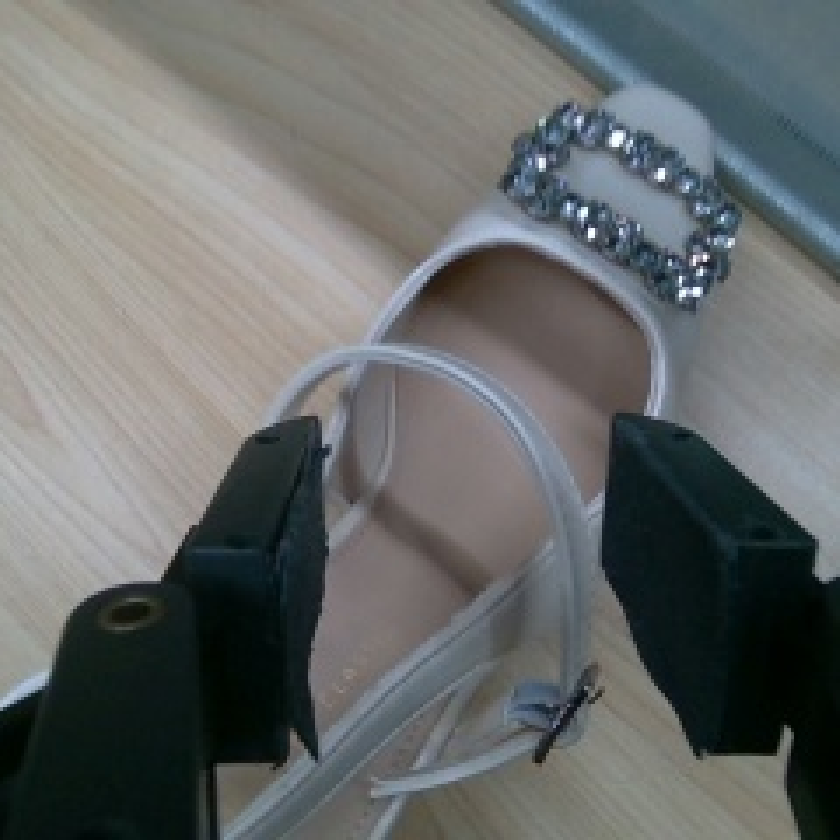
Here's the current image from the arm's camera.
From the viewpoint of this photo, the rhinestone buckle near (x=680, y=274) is 17.6 centimetres away.
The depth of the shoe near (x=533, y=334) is 18.8 centimetres.
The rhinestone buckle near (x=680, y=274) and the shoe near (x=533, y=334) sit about 3.6 centimetres from each other.
